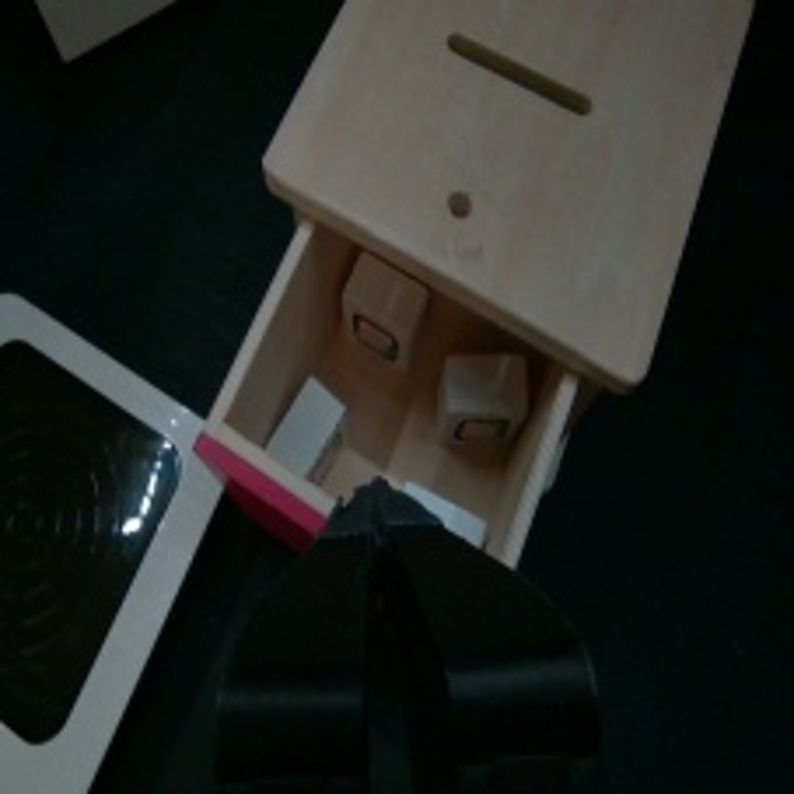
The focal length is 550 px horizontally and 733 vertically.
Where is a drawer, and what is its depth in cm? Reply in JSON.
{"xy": [299, 330], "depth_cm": 23.1}
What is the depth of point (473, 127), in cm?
19.5
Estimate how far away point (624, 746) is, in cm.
23.8
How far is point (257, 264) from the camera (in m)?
0.290
